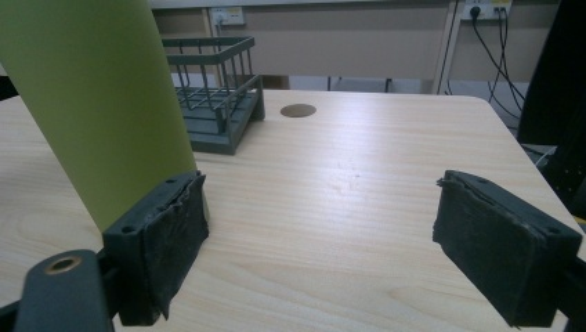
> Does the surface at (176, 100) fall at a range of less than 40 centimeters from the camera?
yes
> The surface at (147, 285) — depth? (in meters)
approx. 0.065 meters
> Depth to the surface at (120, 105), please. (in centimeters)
approx. 14.6 centimeters
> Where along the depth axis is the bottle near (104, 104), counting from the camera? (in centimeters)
approx. 14.2 centimeters
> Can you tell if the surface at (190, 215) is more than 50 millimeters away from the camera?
yes
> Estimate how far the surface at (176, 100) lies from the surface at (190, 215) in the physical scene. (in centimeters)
approx. 11.5 centimeters
